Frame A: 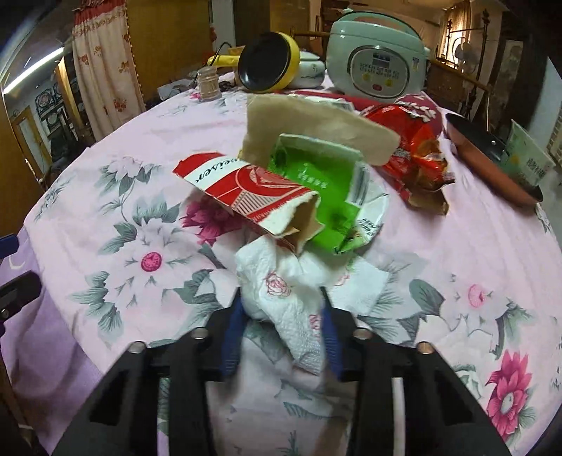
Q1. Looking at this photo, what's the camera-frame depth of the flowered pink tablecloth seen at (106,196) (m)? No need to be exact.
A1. 0.18 metres.

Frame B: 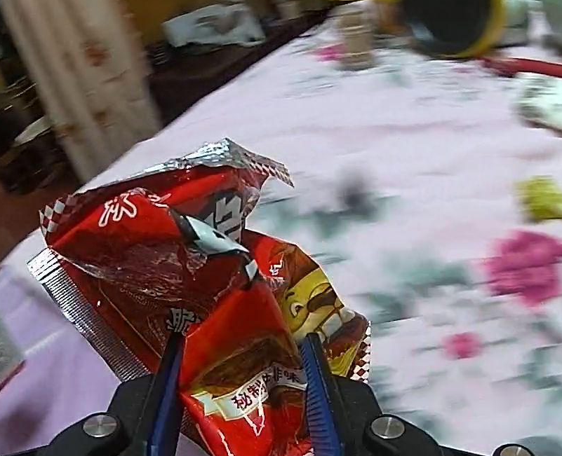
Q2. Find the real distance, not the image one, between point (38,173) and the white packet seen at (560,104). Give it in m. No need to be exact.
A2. 3.39 metres.

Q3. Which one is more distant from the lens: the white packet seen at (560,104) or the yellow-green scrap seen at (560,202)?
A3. The white packet.

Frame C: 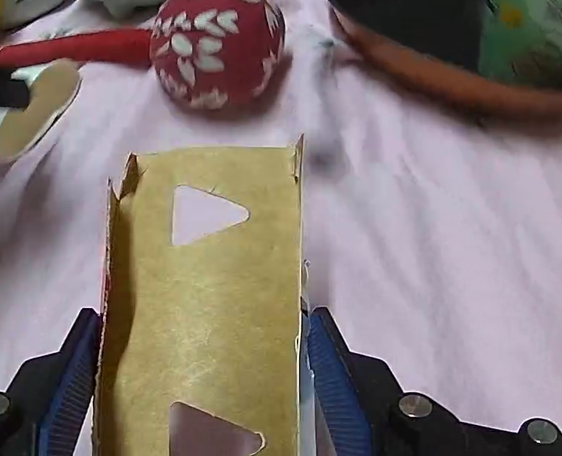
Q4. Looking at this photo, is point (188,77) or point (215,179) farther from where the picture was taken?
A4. Point (188,77).

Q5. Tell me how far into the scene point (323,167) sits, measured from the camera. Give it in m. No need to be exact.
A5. 0.23 metres.

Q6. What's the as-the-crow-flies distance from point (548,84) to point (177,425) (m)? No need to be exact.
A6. 0.28 metres.

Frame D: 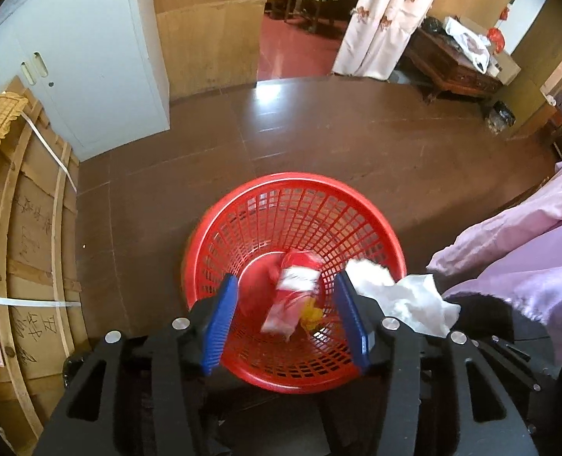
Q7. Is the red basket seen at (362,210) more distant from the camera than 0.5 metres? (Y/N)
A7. N.

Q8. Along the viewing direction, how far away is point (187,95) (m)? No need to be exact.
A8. 1.11 metres.

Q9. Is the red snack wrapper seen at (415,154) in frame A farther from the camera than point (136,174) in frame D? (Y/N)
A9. N.

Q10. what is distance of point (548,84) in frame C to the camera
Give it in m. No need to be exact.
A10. 0.24 metres.

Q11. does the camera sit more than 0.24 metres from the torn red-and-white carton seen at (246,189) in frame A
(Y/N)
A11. N.

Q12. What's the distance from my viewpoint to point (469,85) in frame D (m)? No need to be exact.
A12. 1.08 metres.

